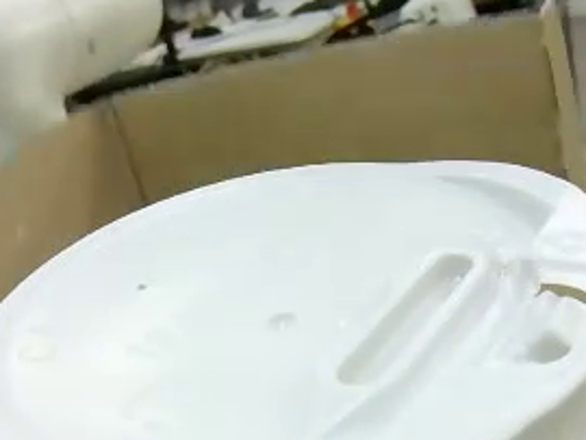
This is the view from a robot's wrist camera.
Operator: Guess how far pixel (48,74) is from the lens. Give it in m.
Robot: 0.562 m
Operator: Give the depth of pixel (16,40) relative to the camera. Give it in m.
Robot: 0.537 m
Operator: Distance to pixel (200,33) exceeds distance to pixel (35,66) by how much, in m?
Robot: 1.748 m
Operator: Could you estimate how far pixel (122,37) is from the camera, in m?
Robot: 0.616 m
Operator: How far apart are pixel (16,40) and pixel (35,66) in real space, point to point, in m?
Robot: 0.025 m
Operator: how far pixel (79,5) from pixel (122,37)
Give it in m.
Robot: 0.049 m
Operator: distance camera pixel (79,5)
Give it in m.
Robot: 0.580 m
